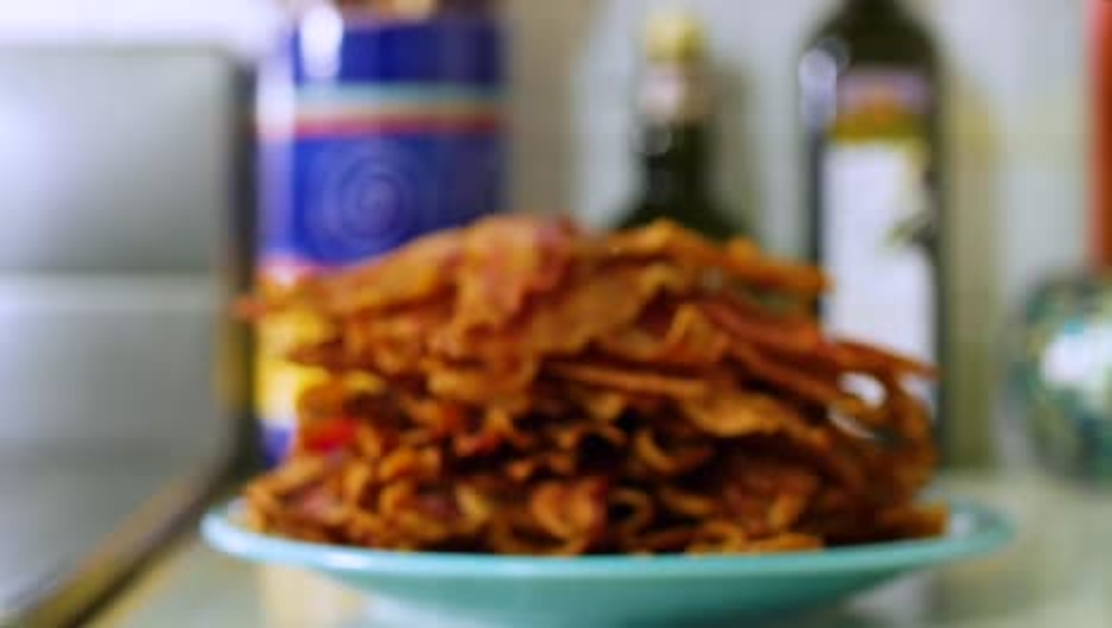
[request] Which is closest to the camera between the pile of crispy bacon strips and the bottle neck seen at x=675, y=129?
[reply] pile of crispy bacon strips
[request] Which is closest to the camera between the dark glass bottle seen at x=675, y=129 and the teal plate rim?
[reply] teal plate rim
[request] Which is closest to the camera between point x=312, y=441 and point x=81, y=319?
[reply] point x=312, y=441
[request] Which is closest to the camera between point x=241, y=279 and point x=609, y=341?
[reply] point x=609, y=341
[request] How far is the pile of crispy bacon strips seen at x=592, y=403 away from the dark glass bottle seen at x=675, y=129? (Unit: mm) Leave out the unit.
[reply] 420
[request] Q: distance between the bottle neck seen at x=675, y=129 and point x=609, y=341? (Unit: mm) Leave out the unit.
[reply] 415
